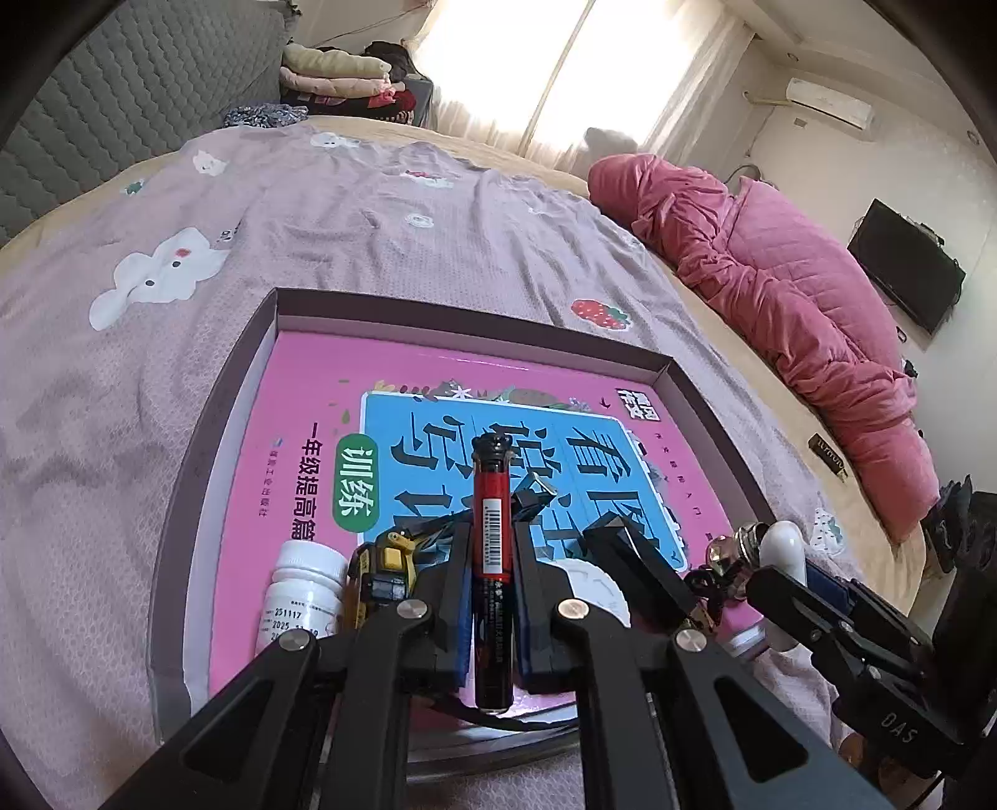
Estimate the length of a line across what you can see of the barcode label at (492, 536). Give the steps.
Actual size ≈ 2.1 cm
Edges: (492, 498), (492, 574)
Apparent size = 574 − 498 = 76 px
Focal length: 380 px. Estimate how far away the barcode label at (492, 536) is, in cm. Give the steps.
Distance = focal length × actual size ÷ apparent size = 380 × 2.1 ÷ 76 = 10.5 cm
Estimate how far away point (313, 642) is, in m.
0.066
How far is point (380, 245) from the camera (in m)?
0.323
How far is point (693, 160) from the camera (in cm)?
219.0
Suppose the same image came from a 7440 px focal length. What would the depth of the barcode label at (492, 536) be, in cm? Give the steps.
Distance = focal length × actual size ÷ apparent size = 7440 × 2.1 ÷ 76 = 205.6 cm
